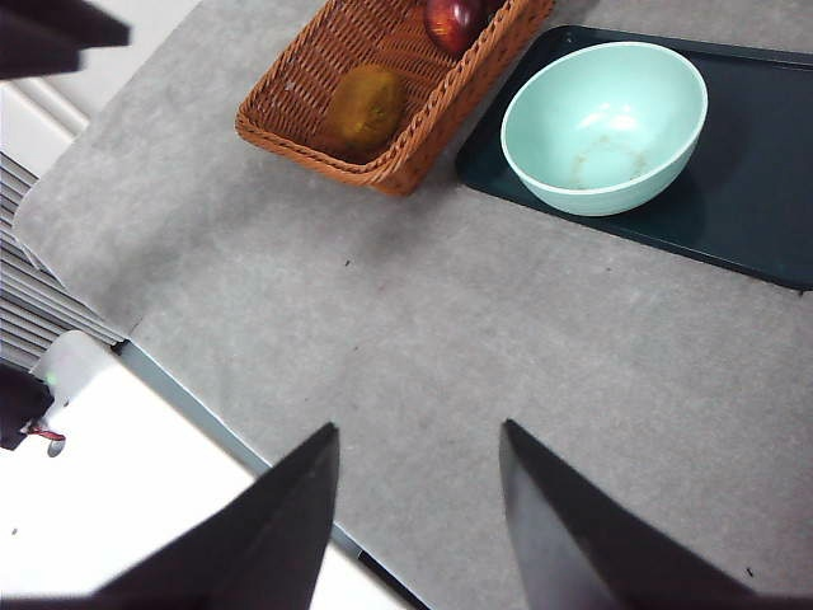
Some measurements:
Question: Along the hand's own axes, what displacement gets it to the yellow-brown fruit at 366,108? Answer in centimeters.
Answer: left: 3.9 cm, up: 5.2 cm, forward: 36.9 cm

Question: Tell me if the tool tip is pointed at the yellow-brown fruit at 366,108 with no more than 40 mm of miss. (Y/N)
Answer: N

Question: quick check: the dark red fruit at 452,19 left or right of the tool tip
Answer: right

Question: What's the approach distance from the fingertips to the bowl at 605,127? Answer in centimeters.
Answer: 31.5 cm

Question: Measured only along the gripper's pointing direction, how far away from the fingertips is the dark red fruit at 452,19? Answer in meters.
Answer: 0.388 m

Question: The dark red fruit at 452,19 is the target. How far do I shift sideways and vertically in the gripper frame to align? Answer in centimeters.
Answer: right: 2.8 cm, up: 11.6 cm

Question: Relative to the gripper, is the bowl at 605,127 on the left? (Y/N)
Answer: N

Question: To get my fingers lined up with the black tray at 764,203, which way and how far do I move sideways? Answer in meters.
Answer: right: 0.205 m

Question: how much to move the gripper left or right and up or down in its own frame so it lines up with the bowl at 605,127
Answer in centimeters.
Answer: right: 13.1 cm, up: 4.1 cm

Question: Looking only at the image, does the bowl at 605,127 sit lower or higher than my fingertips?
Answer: higher

